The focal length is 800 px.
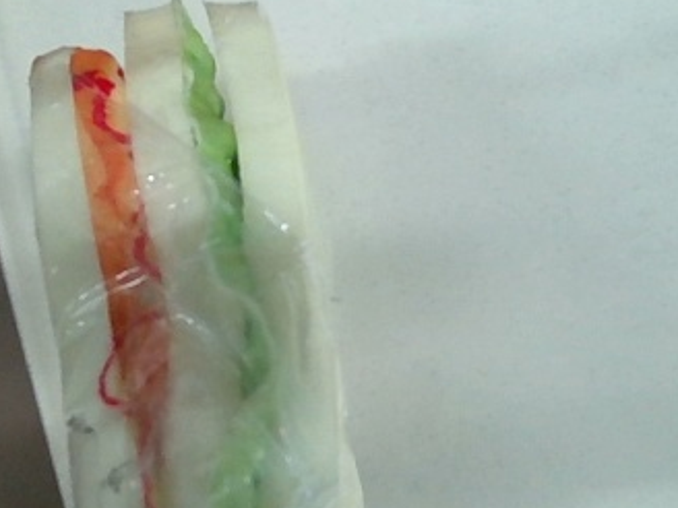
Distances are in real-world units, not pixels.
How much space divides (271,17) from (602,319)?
13.2 cm

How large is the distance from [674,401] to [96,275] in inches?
7.86

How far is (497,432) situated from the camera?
0.828ft

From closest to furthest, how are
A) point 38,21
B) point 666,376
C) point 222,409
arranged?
1. point 222,409
2. point 38,21
3. point 666,376

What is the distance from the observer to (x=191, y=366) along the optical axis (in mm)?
106

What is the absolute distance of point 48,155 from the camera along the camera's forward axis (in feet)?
0.372

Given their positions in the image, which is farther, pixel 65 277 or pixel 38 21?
pixel 38 21

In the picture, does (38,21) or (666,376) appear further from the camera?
(666,376)

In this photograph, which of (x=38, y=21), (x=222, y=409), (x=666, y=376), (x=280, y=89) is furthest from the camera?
(x=666, y=376)

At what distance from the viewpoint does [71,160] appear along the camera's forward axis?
0.370 ft

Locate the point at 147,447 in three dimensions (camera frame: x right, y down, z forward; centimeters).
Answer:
(-2.5, 2.5, 10.4)

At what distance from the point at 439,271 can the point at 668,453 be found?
91mm

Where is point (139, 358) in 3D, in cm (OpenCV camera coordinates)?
(-2.7, 1.4, 10.6)

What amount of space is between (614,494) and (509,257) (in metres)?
0.083

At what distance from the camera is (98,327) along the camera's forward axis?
0.353 feet

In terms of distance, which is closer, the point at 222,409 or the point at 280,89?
the point at 222,409

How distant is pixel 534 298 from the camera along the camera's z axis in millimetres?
243

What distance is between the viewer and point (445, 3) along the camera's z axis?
0.227 metres

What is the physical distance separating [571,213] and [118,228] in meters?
0.162

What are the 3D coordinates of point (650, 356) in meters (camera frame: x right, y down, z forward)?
(0.093, 0.031, 0.247)

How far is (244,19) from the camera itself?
133 millimetres

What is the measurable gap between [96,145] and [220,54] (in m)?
0.028

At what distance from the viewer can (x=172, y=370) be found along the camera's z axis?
0.106 m
